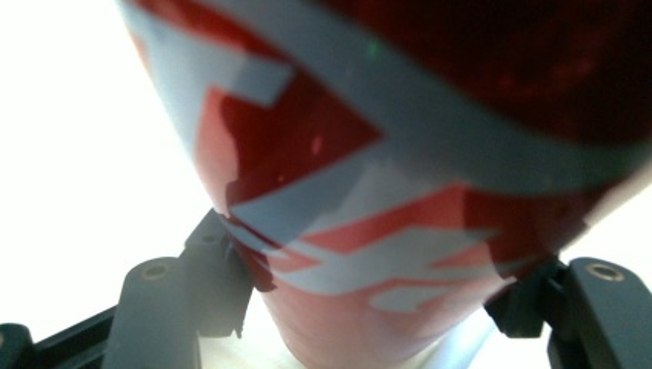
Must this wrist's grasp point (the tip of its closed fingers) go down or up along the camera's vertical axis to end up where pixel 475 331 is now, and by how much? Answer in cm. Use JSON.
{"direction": "down", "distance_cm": 4.8}

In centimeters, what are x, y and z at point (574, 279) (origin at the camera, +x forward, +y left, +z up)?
(6.6, -5.0, -1.9)

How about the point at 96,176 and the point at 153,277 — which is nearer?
the point at 153,277

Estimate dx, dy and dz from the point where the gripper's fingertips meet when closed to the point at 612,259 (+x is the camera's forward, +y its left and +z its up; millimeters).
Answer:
(41, -124, -26)

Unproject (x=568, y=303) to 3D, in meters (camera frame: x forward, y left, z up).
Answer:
(0.067, -0.049, -0.024)

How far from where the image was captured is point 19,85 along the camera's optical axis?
0.285 m

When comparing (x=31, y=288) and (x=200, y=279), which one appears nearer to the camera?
(x=200, y=279)

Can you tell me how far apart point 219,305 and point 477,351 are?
0.099 metres

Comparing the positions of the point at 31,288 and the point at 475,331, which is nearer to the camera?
the point at 475,331

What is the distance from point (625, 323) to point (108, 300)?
0.192 m

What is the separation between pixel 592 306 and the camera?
59 millimetres

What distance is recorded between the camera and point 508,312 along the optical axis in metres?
0.077

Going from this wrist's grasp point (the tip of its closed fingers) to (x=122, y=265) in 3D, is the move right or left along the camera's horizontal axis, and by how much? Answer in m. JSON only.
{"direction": "left", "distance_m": 0.115}

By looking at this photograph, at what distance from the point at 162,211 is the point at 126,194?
0.030 metres

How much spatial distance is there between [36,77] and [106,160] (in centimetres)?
15.1

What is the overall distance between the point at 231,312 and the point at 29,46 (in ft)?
1.302

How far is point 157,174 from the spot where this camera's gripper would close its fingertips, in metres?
0.150

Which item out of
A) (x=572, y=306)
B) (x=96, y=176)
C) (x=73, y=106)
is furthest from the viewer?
(x=73, y=106)

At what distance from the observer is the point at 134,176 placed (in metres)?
0.210

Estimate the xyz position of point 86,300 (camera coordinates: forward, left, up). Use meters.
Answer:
(0.163, 0.117, -0.057)

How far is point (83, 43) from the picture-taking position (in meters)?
0.318

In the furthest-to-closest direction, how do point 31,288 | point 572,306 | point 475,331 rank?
point 31,288, point 475,331, point 572,306

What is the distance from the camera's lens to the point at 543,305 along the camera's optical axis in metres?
0.075

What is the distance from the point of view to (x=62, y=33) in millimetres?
336

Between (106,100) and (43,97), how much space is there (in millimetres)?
60

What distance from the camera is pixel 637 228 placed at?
0.161 m

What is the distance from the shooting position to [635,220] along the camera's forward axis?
6.42 inches
